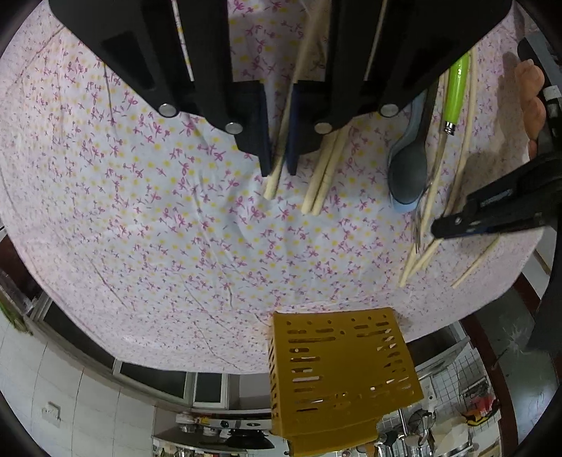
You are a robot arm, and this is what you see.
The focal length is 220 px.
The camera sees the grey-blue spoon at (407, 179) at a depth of 12.4 centimeters.
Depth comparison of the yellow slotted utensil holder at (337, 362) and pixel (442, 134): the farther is the yellow slotted utensil holder at (337, 362).
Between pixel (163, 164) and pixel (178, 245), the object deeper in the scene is pixel (178, 245).
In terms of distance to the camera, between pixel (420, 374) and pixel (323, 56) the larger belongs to pixel (420, 374).
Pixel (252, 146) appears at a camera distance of 8.5 centimeters.
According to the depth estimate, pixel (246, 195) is 13.5 centimeters from the camera.
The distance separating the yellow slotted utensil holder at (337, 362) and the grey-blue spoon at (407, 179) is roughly 17.2 centimeters.
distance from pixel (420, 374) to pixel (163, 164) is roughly 116.9 centimeters
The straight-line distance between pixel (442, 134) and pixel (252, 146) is 13.8 centimeters.
